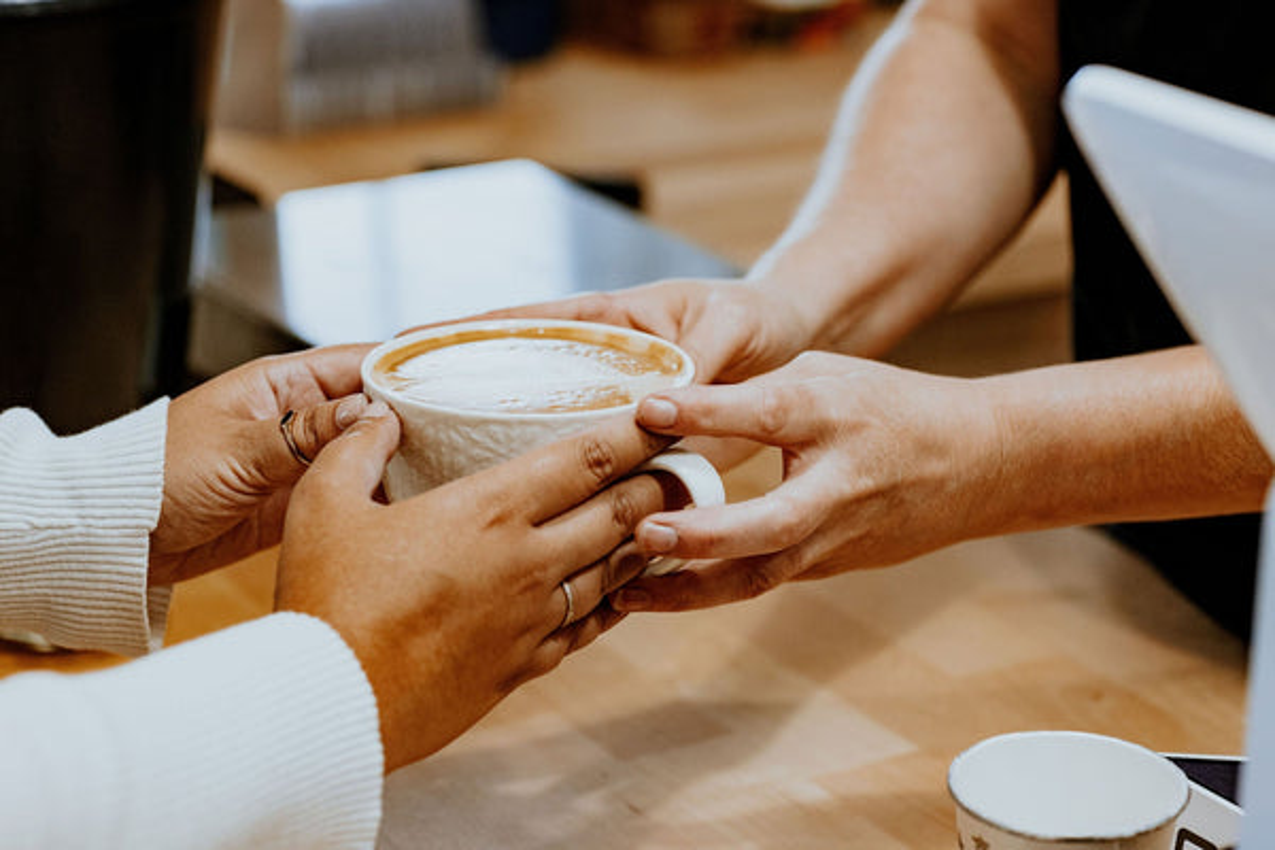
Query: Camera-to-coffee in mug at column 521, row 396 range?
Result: roughly 33.1 inches
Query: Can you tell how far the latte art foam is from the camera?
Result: roughly 33.9 inches
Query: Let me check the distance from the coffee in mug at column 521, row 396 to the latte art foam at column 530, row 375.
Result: roughly 0.8 inches
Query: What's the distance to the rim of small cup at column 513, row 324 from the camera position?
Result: roughly 35.4 inches
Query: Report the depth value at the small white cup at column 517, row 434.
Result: roughly 32.0 inches
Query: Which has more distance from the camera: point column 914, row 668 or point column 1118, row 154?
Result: point column 914, row 668
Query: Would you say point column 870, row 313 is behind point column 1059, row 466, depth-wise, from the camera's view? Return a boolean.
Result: true
